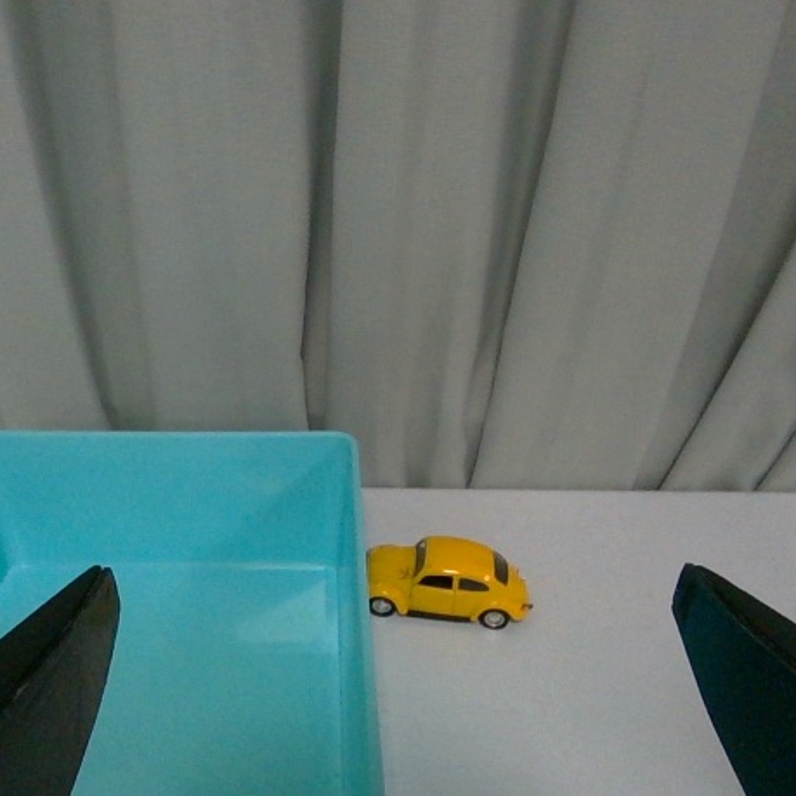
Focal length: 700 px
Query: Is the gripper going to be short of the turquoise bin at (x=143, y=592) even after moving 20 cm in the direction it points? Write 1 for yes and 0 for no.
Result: 1
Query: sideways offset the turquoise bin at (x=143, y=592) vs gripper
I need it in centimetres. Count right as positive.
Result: -12.5
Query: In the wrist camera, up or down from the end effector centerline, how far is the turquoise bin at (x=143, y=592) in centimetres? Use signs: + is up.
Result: -24.7
